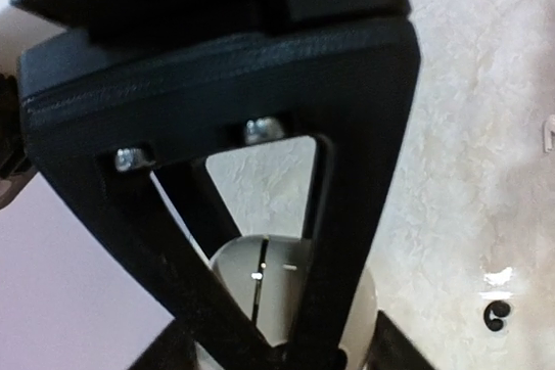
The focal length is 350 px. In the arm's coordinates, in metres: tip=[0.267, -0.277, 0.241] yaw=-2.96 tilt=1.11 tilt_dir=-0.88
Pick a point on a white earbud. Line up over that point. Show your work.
White earbud: pixel (554, 126)
Going straight down, the gripper lands at: (478, 300)
Error right in the picture ≈ 0.100 m
Error up in the picture ≈ 0.127 m
Picture right, in the arm's axes = (cos(yaw), sin(yaw)) = (cos(-2.96), sin(-2.96)) = (-0.984, -0.181)
Picture up, in the arm's axes = (-sin(yaw), cos(yaw)) = (0.181, -0.984)
Move = error right · picture right + error up · picture up = 0.100 · (-0.984, -0.181) + 0.127 · (0.181, -0.984) = (-0.075, -0.143) m
Target = tip + move = (0.267, -0.277) + (-0.075, -0.143) = (0.192, -0.420) m
Distance to move = √((-0.075)² + (-0.143)²) = 0.161 m
Lined up to begin with (within 0.02 m)? 0.161 ≥ 0.02, so no
